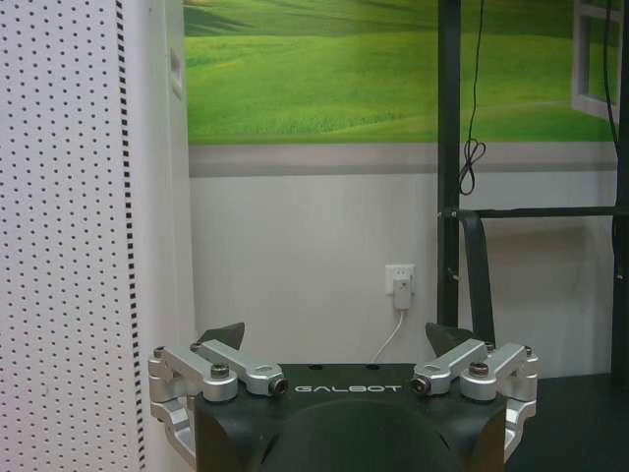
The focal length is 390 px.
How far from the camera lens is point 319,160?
1.062 m

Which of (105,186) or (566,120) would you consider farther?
(566,120)

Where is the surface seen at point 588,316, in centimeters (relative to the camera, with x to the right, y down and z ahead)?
(82.7, 22.8, 116.6)

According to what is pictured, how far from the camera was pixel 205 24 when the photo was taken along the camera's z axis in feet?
3.313

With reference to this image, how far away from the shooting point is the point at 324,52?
3.417ft

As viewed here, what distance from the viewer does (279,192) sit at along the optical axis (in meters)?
1.060

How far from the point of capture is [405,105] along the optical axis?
3.515ft

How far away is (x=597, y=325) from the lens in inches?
46.08

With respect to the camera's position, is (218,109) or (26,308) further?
(218,109)

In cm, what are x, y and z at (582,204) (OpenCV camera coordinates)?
(79.0, -11.0, 114.0)

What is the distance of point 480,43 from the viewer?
1.072 m

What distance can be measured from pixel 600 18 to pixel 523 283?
789mm

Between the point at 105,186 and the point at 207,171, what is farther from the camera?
the point at 207,171

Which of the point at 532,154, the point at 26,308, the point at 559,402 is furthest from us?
the point at 532,154

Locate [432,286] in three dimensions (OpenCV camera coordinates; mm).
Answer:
(337, 131, 1116)

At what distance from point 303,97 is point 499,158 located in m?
0.584

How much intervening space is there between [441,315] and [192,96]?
0.864 metres

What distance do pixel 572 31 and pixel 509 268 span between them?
69.8 centimetres

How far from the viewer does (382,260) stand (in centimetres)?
109.7

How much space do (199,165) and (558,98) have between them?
1036 millimetres

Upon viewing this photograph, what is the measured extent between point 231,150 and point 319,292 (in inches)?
17.94

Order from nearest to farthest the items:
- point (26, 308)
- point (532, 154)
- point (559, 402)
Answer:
point (26, 308), point (559, 402), point (532, 154)

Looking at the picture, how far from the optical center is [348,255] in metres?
1.088
